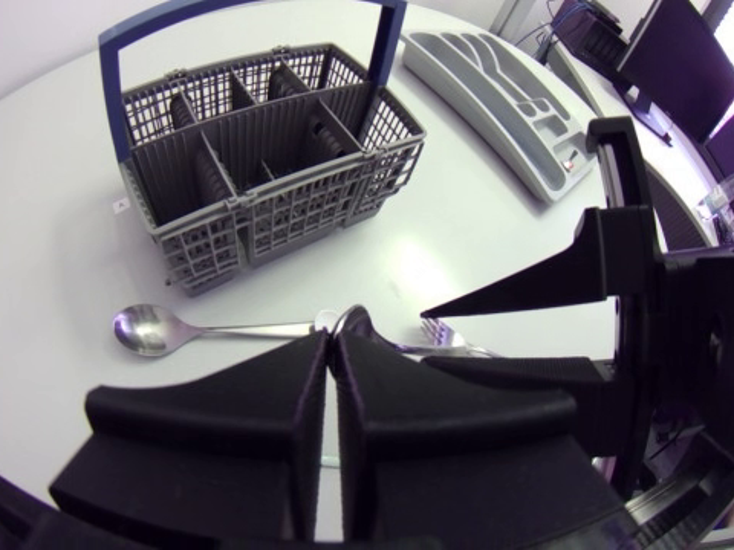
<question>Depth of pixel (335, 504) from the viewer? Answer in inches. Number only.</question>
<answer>9.3</answer>
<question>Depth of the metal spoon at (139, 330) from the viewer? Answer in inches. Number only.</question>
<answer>8.7</answer>
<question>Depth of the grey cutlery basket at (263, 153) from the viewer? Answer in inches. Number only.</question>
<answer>10.6</answer>
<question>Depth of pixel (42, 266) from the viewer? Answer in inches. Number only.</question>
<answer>8.9</answer>
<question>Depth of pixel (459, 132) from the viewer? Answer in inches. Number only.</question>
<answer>18.4</answer>
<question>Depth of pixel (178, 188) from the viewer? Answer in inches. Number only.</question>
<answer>9.3</answer>
